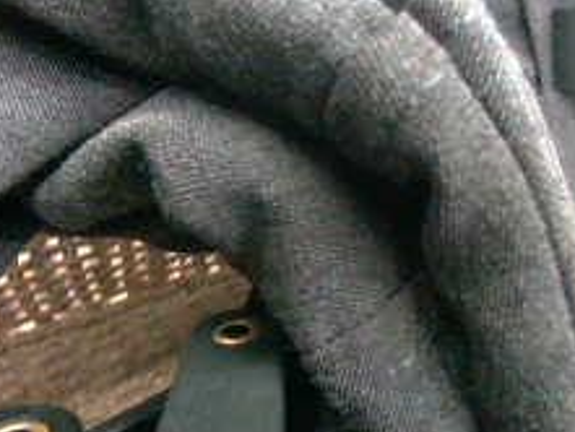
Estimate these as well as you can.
What is the depth value of the spot at pixel (94, 253)?
Options: 60.2 centimetres | 120.3 centimetres | 30.1 centimetres | 15.1 centimetres
Answer: 30.1 centimetres
Camera-to-spot at pixel (508, 134) range?
Options: 1.7 centimetres | 3.2 centimetres | 5.8 centimetres
Answer: 5.8 centimetres
How far from the spot at pixel (563, 308) is the spot at pixel (94, 253)?
Options: 58.1 centimetres | 13.0 centimetres | 27.4 centimetres | 6.1 centimetres
Answer: 27.4 centimetres
What's the as-the-crow-flies distance from the spot at pixel (334, 376) to the spot at pixel (508, 134)?
Options: 5.7 centimetres | 3.3 centimetres
Answer: 3.3 centimetres
Find the depth of the spot at pixel (334, 376).
Options: 2.9 centimetres | 6.4 centimetres
Answer: 6.4 centimetres
